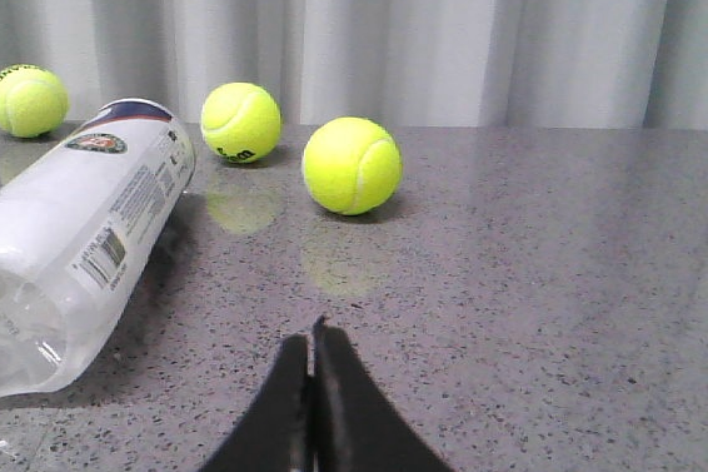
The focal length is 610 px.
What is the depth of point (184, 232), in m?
0.398
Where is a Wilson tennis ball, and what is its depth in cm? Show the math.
Pixel: (25, 95)
Edge pixels: (14, 65), (39, 134)
Size in pixels = sqrt((39 - 14)^2 + (134 - 65)^2) = 73 px
Actual size: about 6.4 cm
Depth = focal length * actual size / size in pixels = 610 * 6.4 / 73 = 53.5 cm
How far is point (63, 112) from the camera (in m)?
0.582
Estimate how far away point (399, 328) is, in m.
0.300
